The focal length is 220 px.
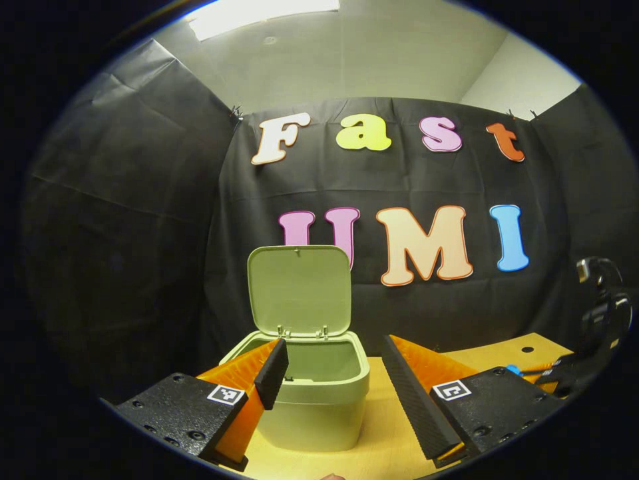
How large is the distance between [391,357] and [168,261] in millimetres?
733

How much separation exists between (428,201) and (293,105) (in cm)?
85.0

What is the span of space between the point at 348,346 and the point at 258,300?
7.83 inches

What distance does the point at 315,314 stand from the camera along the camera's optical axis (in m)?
0.382

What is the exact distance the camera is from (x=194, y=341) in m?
0.665

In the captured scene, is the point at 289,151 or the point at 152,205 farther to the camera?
the point at 289,151

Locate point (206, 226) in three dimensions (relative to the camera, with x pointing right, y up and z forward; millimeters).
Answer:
(-482, 67, 818)

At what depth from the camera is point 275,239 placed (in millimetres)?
824

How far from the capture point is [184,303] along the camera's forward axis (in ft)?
2.152

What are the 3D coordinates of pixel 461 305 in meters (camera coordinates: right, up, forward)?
(0.507, -0.265, 0.608)

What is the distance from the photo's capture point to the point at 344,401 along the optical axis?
0.192 m

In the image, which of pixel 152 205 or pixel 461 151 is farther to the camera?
pixel 461 151

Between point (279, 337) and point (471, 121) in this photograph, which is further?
point (471, 121)

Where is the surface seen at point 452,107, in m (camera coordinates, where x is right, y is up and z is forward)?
(0.634, 0.748, 0.688)

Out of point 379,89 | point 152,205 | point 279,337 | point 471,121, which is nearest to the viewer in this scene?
point 279,337

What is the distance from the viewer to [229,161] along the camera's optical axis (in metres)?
0.905

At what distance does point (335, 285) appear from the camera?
1.241 ft

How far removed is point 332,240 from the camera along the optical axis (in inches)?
29.84

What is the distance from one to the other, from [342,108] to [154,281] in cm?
109.9

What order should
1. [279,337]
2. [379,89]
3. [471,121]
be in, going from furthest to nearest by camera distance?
[379,89] → [471,121] → [279,337]

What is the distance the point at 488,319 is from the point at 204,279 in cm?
115.2

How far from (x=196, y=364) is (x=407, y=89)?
2736mm

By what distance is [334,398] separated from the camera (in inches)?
7.53
